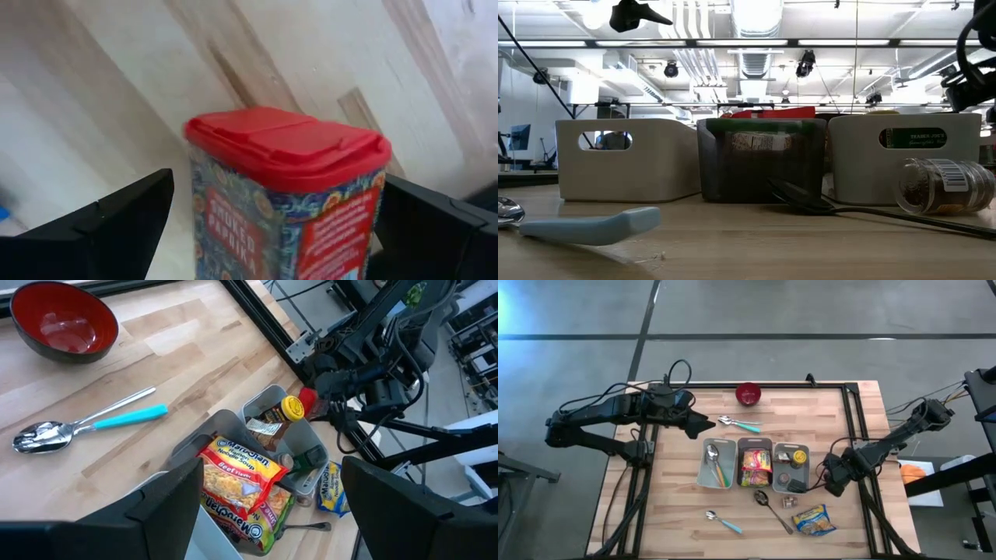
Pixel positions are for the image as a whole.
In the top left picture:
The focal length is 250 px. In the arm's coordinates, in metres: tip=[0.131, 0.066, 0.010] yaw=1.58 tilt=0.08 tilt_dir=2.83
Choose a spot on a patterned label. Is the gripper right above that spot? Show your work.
Patterned label: pixel (289, 221)
Where the gripper would land: (271, 180)
Error right in the picture ≈ -0.001 m
Error up in the picture ≈ 0.012 m (measured parallel to the ground, though from here the point appears below the landing spot)
Picture right, in the arm's axes = (cos(yaw), sin(yaw)) = (cos(1.58), sin(1.58)) = (-0.009, 1.000)
Picture up, in the arm's axes = (-sin(yaw), cos(yaw)) = (-1.000, -0.009)
Move = error right × picture right + error up × picture up = -0.001 × (-0.009, 1.000) + 0.012 × (-1.000, -0.009) = (-0.012, -0.001) m
Target = tip + move = (0.131, 0.066) + (-0.012, -0.001) = (0.119, 0.065) m
Distance to move = √((-0.012)² + (-0.001)²) = 0.012 m
Lined up (within 0.02 m)? 0.012 < 0.02, so yes
